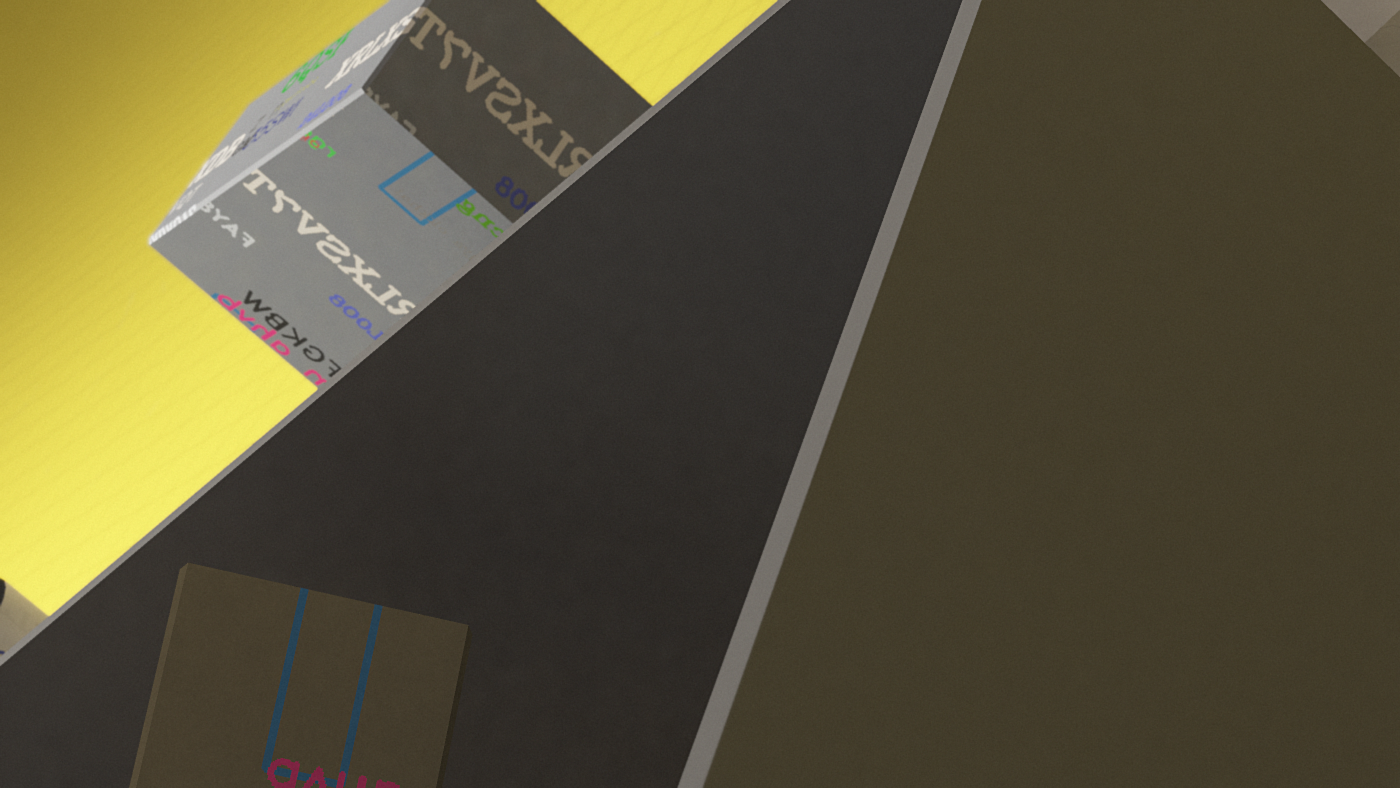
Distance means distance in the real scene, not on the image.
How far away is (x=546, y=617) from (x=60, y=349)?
1475 mm

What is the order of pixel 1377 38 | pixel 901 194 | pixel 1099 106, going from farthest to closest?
pixel 1377 38, pixel 1099 106, pixel 901 194

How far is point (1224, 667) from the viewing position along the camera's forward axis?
370 millimetres

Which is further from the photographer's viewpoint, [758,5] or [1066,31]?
[758,5]

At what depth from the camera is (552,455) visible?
522 millimetres

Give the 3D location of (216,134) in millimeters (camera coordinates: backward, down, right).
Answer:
(-2077, -137, -255)

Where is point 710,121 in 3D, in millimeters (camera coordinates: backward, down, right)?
(-484, -34, 1)

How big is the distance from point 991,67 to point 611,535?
0.476 feet

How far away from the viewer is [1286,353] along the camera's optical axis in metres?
0.41

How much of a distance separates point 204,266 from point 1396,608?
375 mm

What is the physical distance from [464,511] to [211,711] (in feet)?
0.23

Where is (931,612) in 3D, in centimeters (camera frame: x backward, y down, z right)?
(-34.3, 1.9, 2.0)

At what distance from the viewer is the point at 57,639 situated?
565 millimetres

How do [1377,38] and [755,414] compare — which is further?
[1377,38]

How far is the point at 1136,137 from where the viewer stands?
1.351ft

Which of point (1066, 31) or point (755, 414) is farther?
point (755, 414)

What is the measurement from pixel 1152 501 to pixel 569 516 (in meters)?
0.16

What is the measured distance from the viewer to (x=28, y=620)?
2.384 ft

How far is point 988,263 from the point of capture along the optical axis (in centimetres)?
37.9

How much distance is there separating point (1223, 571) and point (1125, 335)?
2.7 centimetres

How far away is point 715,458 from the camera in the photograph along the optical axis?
516 millimetres

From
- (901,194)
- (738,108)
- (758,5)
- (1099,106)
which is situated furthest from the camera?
(758,5)

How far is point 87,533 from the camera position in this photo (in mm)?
1580
